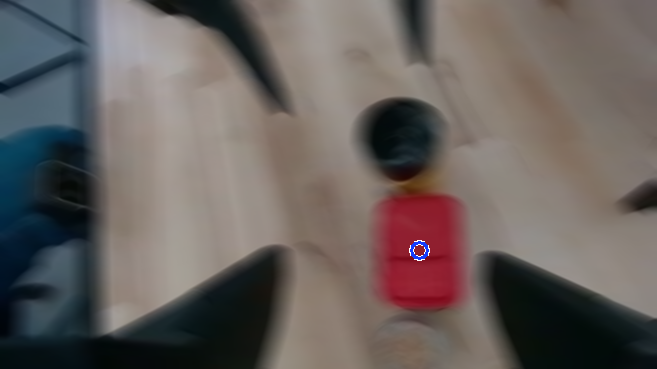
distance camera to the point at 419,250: 20.9 cm
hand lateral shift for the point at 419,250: right by 2.8 cm
